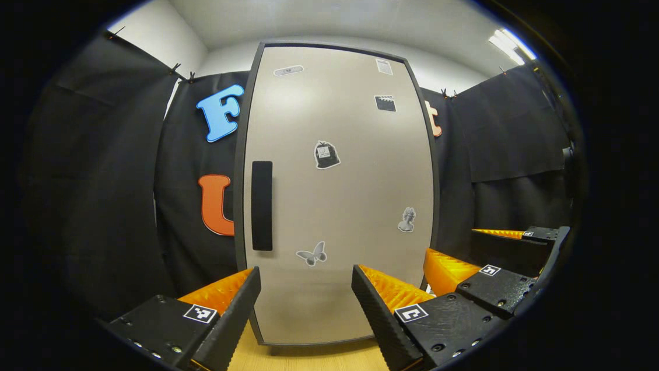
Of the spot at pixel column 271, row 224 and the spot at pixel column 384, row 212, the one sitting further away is the spot at pixel column 384, row 212.
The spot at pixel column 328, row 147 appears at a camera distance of 29.9 centimetres.
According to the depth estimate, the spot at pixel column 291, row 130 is 29.0 centimetres from the camera.
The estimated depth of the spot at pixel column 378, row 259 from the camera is 29.9 centimetres.
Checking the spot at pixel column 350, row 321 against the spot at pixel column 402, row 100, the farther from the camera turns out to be the spot at pixel column 402, row 100.
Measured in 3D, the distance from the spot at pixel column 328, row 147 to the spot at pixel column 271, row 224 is 16.4 centimetres.
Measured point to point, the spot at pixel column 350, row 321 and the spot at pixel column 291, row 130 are 42.5 centimetres apart.
